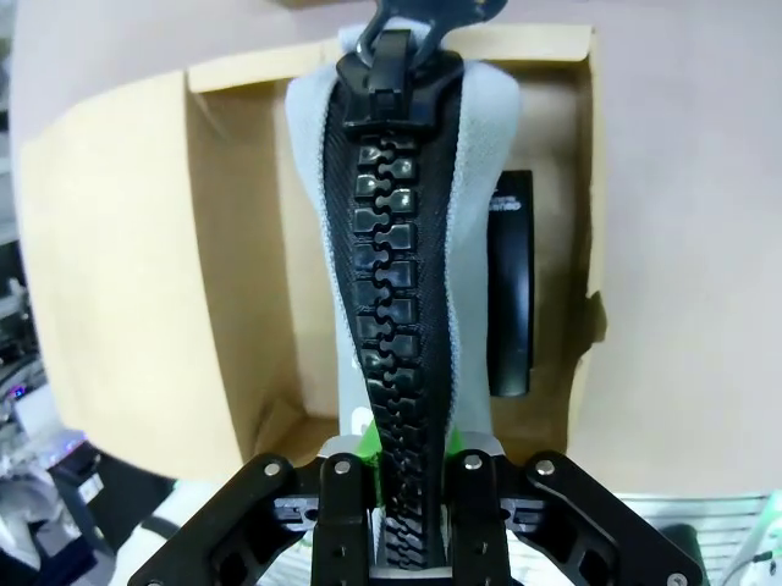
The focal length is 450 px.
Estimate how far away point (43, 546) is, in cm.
170.6
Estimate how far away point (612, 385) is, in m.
0.261
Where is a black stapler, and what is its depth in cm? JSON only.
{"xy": [512, 287], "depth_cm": 20.7}
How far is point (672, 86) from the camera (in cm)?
19.4
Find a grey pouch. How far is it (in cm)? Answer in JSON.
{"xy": [489, 136], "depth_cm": 9.6}
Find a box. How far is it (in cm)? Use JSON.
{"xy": [233, 318], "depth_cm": 24.1}
